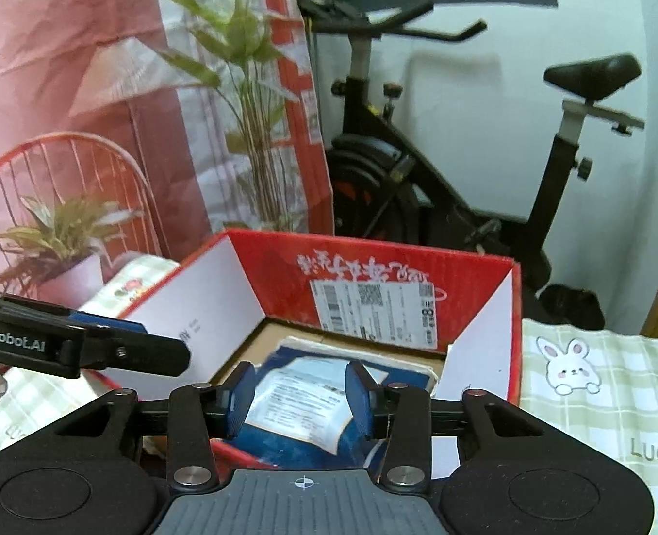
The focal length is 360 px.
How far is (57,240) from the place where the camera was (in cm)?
51.9

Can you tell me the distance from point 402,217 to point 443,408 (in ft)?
3.281

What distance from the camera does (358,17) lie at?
0.892 metres

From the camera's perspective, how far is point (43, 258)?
50.4 cm

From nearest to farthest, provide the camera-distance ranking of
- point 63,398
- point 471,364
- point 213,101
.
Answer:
point 471,364 → point 63,398 → point 213,101

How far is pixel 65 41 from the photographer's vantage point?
16.36 inches

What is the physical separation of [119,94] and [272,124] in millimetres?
386

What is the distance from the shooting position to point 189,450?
0.060 m

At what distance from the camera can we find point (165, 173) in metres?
0.667

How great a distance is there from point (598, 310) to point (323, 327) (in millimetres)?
1034

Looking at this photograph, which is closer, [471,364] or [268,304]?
[471,364]

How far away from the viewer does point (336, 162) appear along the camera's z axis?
109.0 cm

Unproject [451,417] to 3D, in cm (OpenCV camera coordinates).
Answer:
(3.2, 3.8, 8.4)

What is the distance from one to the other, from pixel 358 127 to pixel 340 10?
383mm

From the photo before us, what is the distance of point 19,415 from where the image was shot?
31.7cm

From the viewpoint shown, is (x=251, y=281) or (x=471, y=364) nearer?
(x=471, y=364)

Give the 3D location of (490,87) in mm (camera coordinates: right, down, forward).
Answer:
(506, -554, 940)

